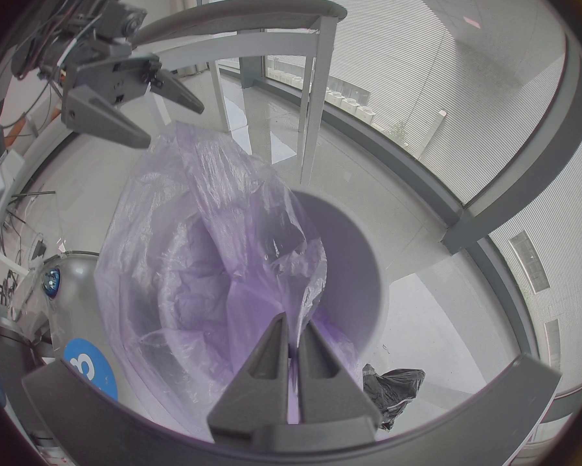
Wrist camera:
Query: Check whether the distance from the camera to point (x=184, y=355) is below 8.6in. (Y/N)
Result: Y.
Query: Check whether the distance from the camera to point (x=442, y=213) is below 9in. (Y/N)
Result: N.
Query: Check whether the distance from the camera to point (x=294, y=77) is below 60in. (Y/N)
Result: Y.
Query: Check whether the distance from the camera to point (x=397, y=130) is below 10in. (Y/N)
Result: N.
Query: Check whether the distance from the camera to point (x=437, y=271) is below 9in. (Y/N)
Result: N.
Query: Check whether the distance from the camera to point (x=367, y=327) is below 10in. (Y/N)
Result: Y.
